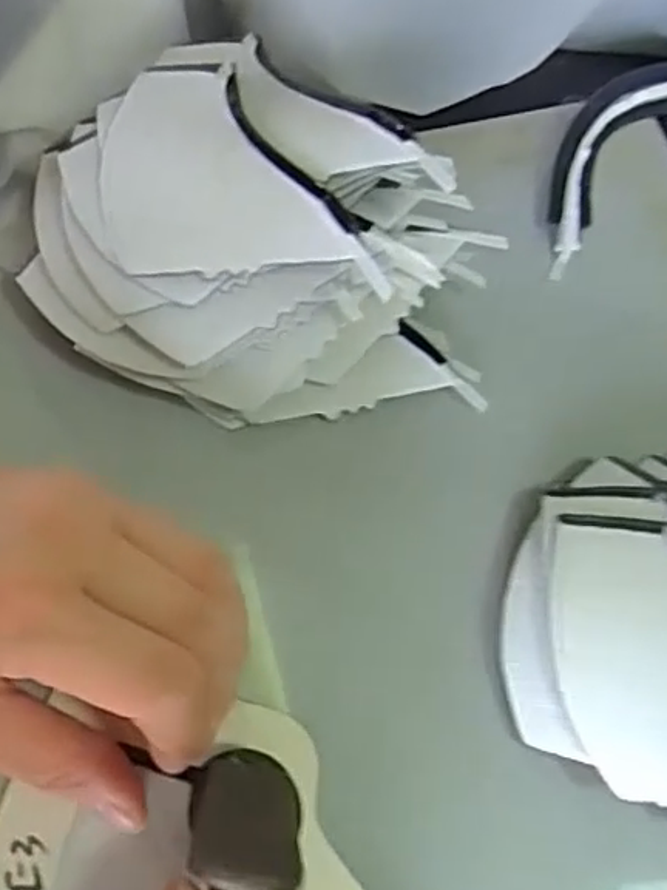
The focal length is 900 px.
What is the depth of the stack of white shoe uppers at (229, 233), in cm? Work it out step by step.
Endpoints: (33, 242), (499, 242)
True span ≈ 14.8 cm
Apparent span = 499 − 33 = 466 px
Depth = focal length × true span / apparent span = 900 × 14.8 / 466 = 28.6 cm
